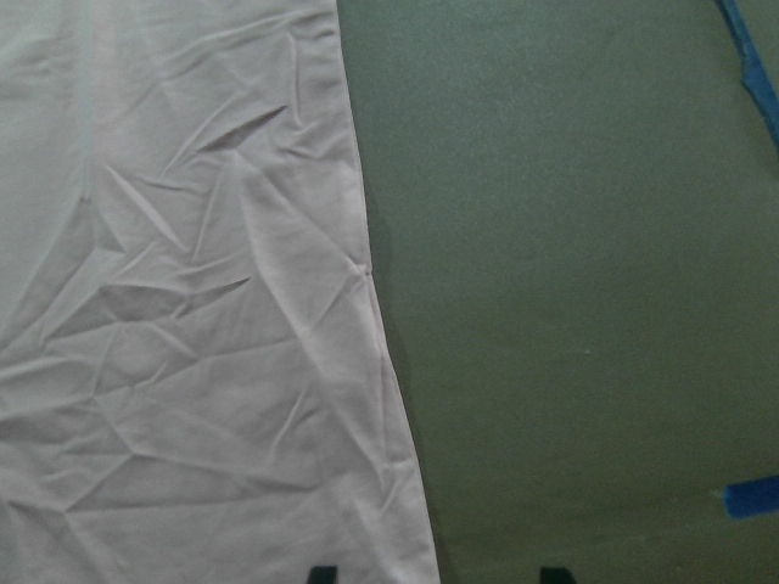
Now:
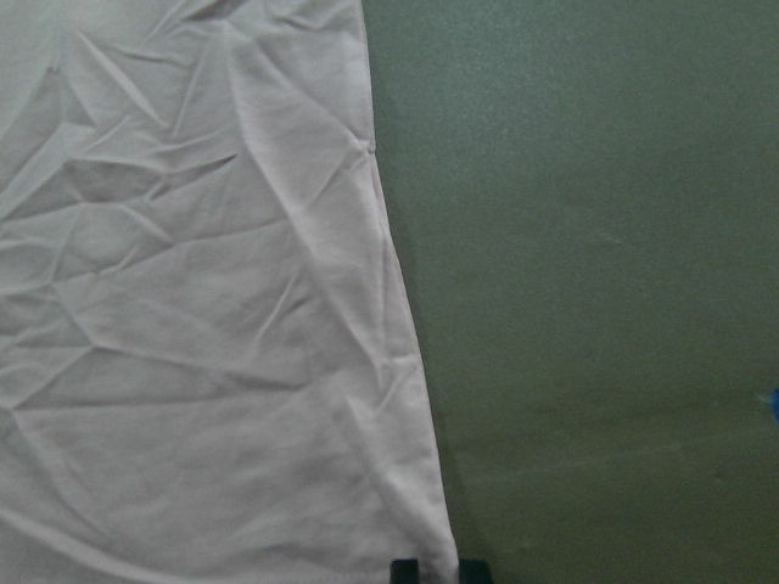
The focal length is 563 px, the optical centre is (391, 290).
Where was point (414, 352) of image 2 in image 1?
[411, 456]
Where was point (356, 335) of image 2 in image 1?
[360, 441]
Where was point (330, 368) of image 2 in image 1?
[338, 471]
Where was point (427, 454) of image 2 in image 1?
[425, 549]
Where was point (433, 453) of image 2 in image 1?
[431, 548]
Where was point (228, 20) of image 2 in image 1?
[237, 150]
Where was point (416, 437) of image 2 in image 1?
[415, 534]
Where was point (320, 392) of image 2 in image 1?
[331, 494]
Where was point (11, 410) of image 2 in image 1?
[64, 512]
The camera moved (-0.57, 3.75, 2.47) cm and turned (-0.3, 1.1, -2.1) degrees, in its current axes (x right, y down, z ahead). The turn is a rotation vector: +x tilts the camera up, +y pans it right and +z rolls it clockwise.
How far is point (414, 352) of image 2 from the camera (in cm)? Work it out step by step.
Match in image 1: (411, 456)
Lens distortion: small
Without the rotation = (411, 456) rotated by (0.3, -1.1, 2.1) degrees = (394, 453)
Parallax in y = 453 − 352 = 101 px
Pixels from centre = 453 − 290 = 163 px
Depth = (focal length × move down − pixels from centre × move ahead) ÷ parallax = (563 × 3.75 − 163 × 2.47) ÷ 101 = (2111.25 − 402.61) ÷ 101 = 1708.64 ÷ 101 = 16.9 cm
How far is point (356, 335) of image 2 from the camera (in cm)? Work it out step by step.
Match in image 1: (360, 441)
Lens distortion: small
Without the rotation = (360, 441) rotated by (0.3, -1.1, 2.1) degrees = (344, 437)
Parallax in y = 437 − 335 = 102 px
Pixels from centre = 437 − 290 = 147 px
Depth = (focal length × move down − pixels from centre × move ahead) ÷ parallax = (563 × 3.75 − 147 × 2.47) ÷ 102 = (2111.25 − 363.09) ÷ 102 = 1748.16 ÷ 102 = 17.1 cm
